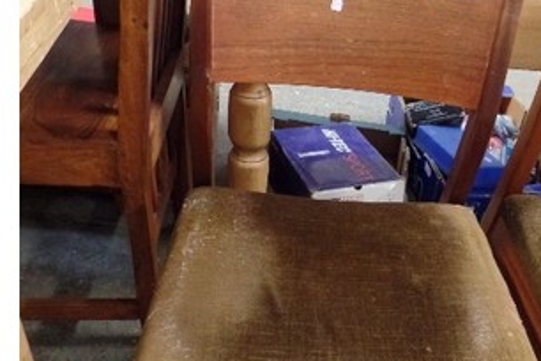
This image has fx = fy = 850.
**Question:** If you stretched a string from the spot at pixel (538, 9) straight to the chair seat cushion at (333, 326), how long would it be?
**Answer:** 65.7cm

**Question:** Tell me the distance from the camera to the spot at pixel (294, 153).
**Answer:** 166.1cm

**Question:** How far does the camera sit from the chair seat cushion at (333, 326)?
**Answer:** 90.5cm

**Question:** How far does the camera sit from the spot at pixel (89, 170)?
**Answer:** 111.6cm

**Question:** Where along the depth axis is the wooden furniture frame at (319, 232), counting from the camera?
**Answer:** 102.6cm

